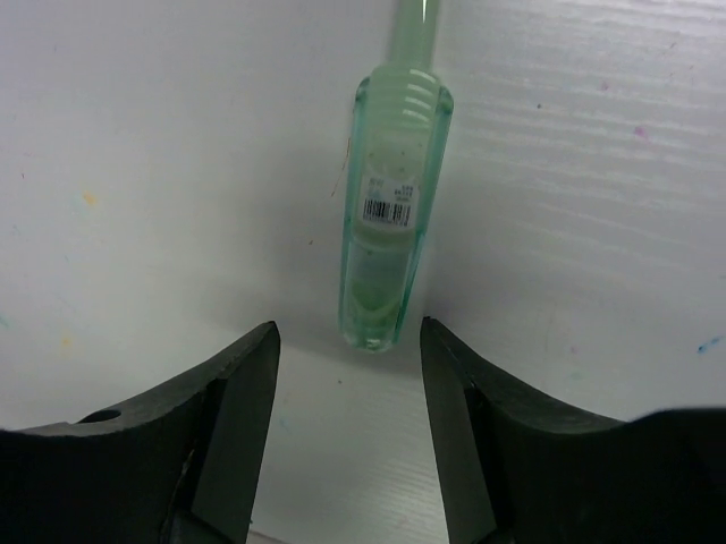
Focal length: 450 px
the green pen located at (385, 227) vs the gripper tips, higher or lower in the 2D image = higher
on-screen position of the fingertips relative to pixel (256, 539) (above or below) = above
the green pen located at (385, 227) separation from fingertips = 40 mm
